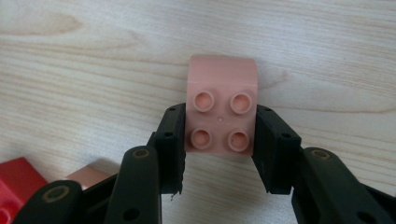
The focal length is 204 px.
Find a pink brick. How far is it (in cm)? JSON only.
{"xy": [222, 109], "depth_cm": 8.3}
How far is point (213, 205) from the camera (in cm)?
11.3
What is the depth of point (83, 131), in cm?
11.4
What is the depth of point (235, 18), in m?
0.108
